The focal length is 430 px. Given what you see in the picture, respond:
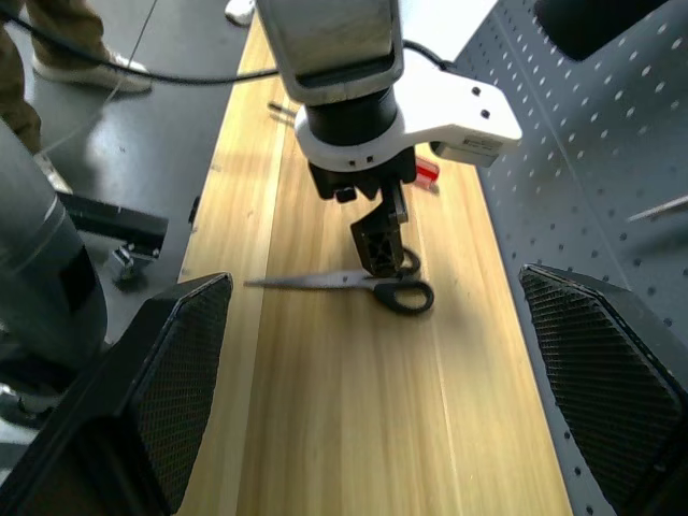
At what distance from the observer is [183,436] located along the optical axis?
2.79 inches

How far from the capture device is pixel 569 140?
1.244ft

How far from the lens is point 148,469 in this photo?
61 mm

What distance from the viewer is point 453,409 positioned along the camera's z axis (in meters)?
0.295

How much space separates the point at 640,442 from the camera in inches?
2.52

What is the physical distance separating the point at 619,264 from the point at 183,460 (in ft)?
1.093

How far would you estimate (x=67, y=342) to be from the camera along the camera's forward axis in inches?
14.86

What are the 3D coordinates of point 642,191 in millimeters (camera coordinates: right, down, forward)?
(220, -46, 303)

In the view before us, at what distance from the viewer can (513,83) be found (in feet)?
1.551

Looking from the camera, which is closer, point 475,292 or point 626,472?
point 626,472

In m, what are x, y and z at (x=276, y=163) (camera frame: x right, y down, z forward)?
(-0.052, -0.077, 0.357)

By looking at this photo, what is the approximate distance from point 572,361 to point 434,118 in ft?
0.543

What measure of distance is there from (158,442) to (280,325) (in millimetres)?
213

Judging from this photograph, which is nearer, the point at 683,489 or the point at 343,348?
the point at 683,489

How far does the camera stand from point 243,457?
0.724ft

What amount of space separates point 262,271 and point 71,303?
17.7 centimetres

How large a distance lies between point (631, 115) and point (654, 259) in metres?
0.120

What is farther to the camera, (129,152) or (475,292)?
(129,152)

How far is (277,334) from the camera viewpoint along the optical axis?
269mm

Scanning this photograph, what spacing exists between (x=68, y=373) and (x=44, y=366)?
0.027 metres

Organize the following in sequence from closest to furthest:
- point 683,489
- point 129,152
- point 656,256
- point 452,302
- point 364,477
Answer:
point 683,489
point 364,477
point 656,256
point 452,302
point 129,152

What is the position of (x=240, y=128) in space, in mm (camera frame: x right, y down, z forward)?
(-84, -109, 362)

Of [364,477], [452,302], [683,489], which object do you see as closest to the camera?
[683,489]
